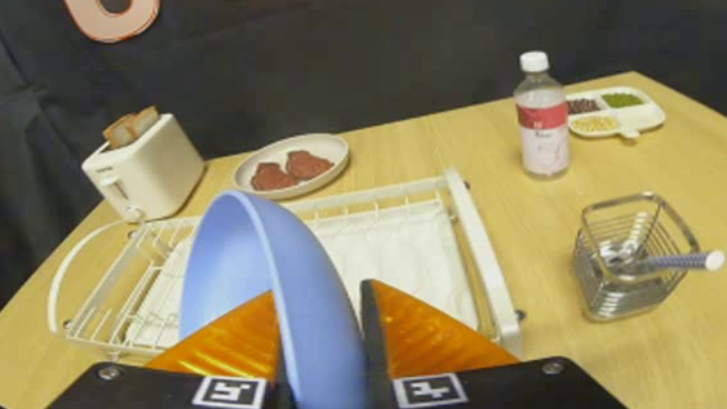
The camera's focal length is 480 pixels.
Query: From the camera, how far is the spot at pixel (x=416, y=392), in cm? Round it.
Result: 8cm.
Query: Hey, which is nearer the camera, the spot at pixel (x=162, y=76) or the spot at pixel (x=496, y=400)?
Result: The nearer one is the spot at pixel (x=496, y=400).
Query: What's the as-the-crow-flies distance from the spot at pixel (x=409, y=191) to the spot at pixel (x=162, y=76), in cm? Round it.
Result: That's roughly 49cm.
Query: What's the depth to the spot at pixel (x=142, y=80), in cm? Round it.
Result: It's 72cm away.
Query: Tell me the distance from the viewpoint to the spot at pixel (x=642, y=190). Use cm. Round it.
Result: Its depth is about 40cm.
Query: Would you say the spot at pixel (x=409, y=191) or the spot at pixel (x=43, y=288) is farther from the camera?
Result: the spot at pixel (x=43, y=288)
Query: What is the Euclidean distance between the spot at pixel (x=416, y=392) and the spot at pixel (x=642, y=190), in cm? Round it.
Result: It's about 42cm.
